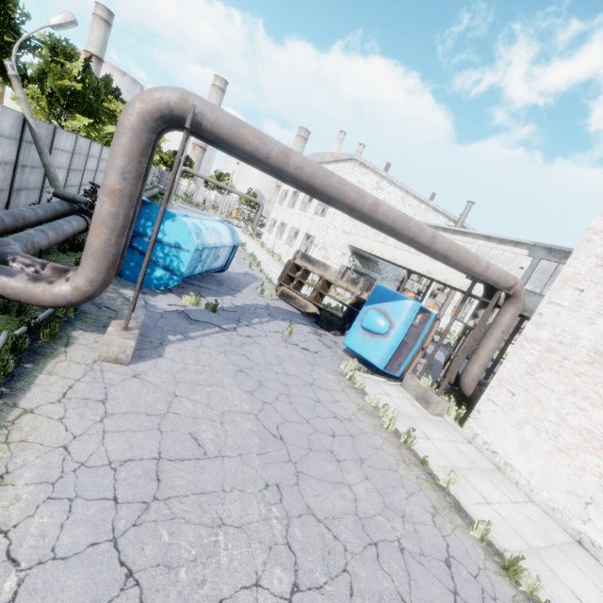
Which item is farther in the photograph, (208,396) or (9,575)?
(208,396)

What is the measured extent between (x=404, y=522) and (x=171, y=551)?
4008 mm

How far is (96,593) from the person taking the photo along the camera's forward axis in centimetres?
295

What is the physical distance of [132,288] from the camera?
394 inches

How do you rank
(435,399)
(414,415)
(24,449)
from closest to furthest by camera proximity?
(24,449) → (414,415) → (435,399)

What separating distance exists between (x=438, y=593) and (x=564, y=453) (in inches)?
231

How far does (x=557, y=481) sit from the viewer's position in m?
7.77

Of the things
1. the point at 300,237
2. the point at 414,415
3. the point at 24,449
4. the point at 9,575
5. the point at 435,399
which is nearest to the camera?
the point at 9,575

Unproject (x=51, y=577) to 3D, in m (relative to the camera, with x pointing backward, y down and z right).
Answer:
(-2.92, 2.67, -2.43)

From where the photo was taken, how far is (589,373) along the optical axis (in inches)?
308

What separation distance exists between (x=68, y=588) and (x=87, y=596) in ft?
0.65

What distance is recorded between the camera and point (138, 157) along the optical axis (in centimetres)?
525

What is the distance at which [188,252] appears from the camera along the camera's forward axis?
10266mm

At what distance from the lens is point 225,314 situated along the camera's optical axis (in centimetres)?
1132

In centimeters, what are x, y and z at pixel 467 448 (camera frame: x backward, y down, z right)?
(-921, 450, 508)

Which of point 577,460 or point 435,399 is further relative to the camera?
point 435,399

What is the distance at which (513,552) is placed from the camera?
585 cm

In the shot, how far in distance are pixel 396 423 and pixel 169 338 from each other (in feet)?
22.0

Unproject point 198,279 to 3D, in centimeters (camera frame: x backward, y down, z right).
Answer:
(-1390, -102, -476)

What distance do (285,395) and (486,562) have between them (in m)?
4.95

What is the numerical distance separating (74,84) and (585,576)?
29.7 m

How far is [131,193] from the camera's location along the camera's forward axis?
17.8ft

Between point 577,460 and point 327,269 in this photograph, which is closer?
point 577,460
